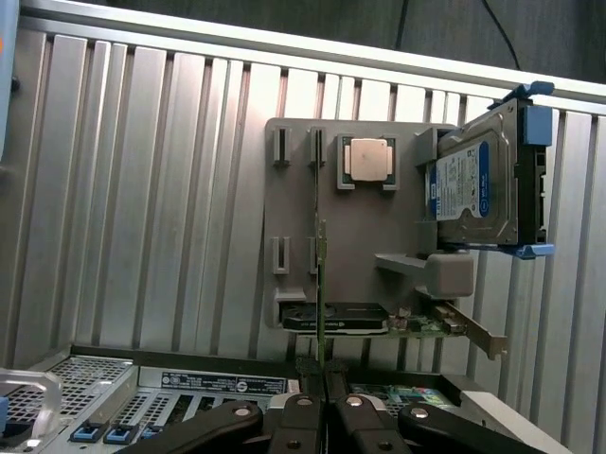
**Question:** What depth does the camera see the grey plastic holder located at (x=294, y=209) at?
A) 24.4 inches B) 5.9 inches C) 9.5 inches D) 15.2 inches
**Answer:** D) 15.2 inches

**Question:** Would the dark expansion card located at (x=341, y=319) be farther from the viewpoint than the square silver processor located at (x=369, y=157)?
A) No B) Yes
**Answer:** A) No

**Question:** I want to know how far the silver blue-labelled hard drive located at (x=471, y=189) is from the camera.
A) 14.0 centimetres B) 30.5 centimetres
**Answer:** B) 30.5 centimetres

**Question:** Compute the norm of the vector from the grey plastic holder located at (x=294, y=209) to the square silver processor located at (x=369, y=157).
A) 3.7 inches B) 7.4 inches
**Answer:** A) 3.7 inches

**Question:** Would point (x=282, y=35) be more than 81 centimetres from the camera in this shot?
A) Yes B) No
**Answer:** B) No

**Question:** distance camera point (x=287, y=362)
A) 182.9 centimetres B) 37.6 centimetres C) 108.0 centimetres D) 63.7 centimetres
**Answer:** B) 37.6 centimetres

